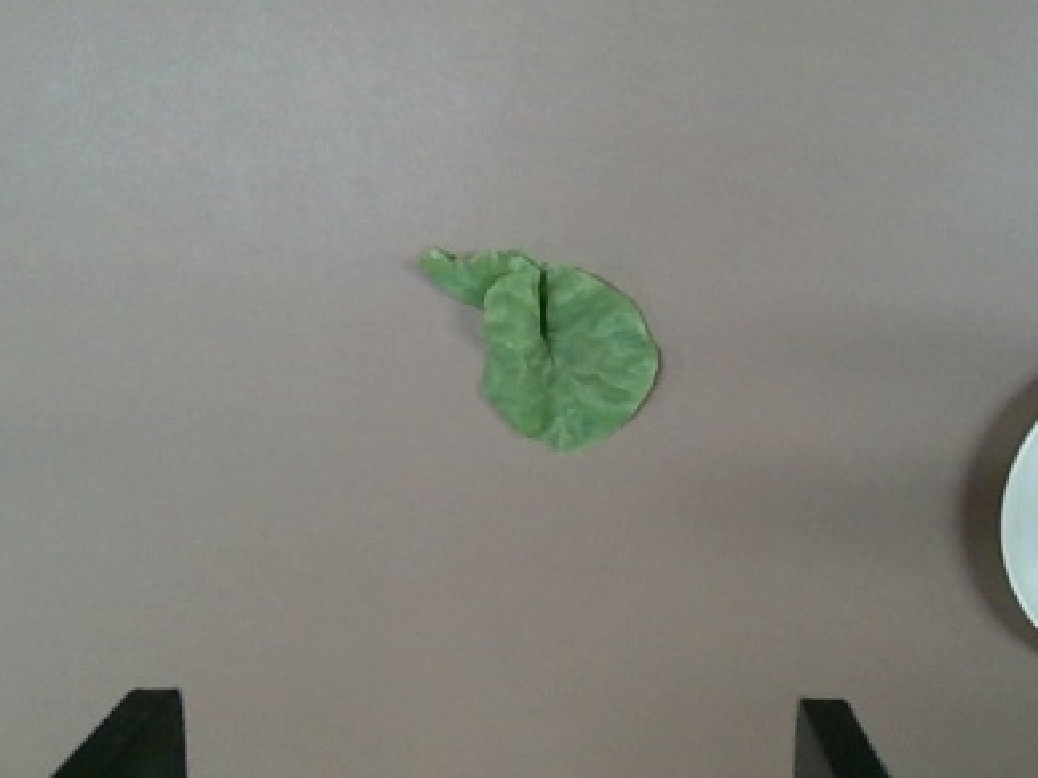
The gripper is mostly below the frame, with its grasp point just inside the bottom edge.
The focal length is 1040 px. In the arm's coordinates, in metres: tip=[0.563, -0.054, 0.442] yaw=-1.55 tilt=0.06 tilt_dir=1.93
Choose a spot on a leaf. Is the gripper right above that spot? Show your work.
Leaf: at (576, 359)
Spot straight below the gripper: (580, 386)
Offset right in the picture ~ -0.002 m
Offset up in the picture ~ 0.015 m
Picture right, in the arm's axes = (cos(yaw), sin(yaw)) = (cos(-1.55), sin(-1.55)) = (0.021, -1.000)
Picture up, in the arm's axes = (-sin(yaw), cos(yaw)) = (1.000, 0.021)
Move = offset right * picture right + offset up * picture up = -0.002 * (0.021, -1.000) + 0.015 * (1.000, 0.021) = (0.015, 0.002) m
Target = tip + move = (0.563, -0.054) + (0.015, 0.002) = (0.578, -0.052) m
Length of the move = sqrt(0.015**2 + 0.002**2) = 0.015 m
Lined up (within 0.02 m)? 0.015 < 0.02, so yes
